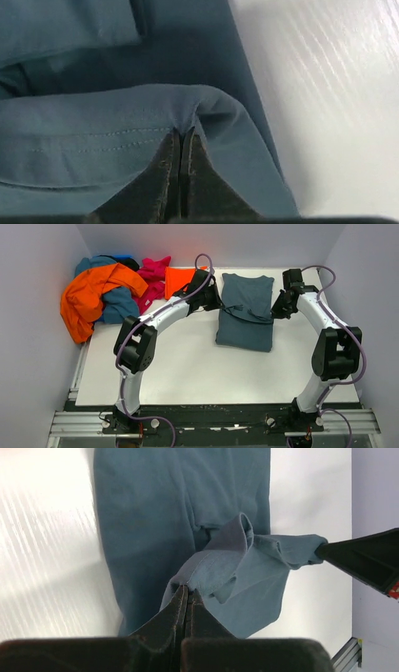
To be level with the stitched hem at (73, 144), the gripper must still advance 13 mm.
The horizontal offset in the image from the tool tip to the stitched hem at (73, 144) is 48 mm left.
